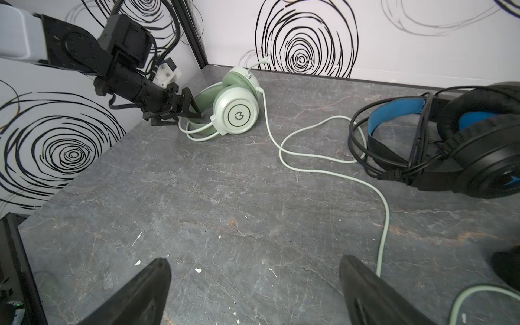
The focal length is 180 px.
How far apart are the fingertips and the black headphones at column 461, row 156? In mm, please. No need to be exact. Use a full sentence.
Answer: The black headphones are located 286mm from the end effector's fingertips.
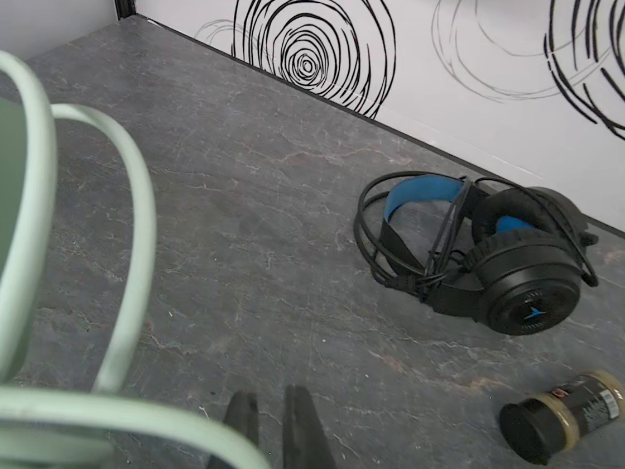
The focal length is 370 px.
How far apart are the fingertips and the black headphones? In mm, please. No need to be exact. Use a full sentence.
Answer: The black headphones are located 315mm from the end effector's fingertips.
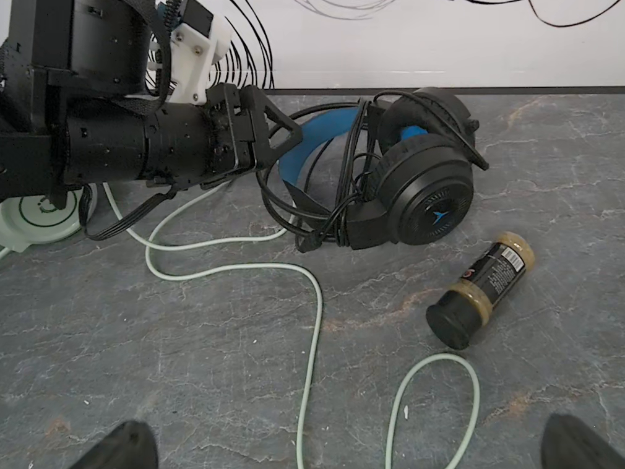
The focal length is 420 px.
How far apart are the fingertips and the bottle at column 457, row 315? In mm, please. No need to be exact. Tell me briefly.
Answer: The bottle is located 252mm from the end effector's fingertips.
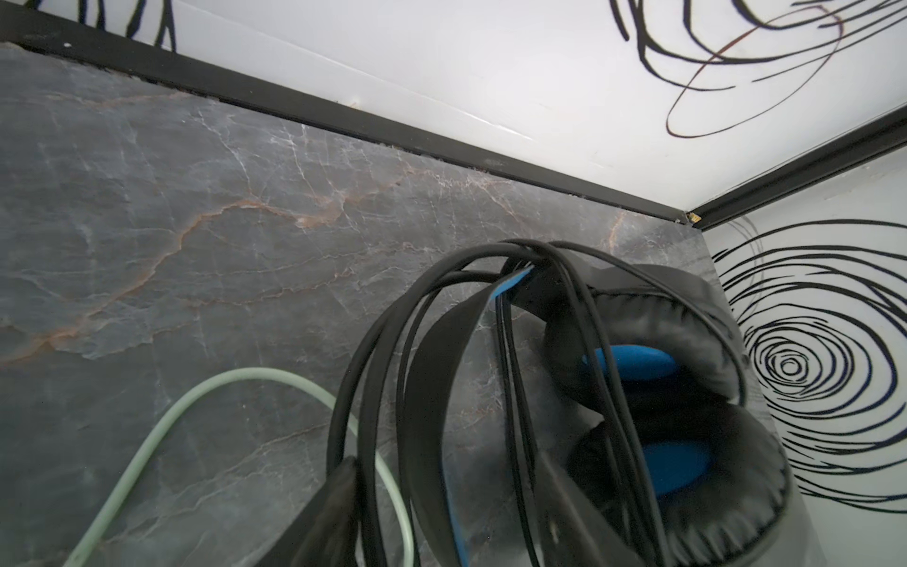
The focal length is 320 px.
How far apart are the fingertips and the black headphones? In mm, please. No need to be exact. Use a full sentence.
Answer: The black headphones are located 104mm from the end effector's fingertips.
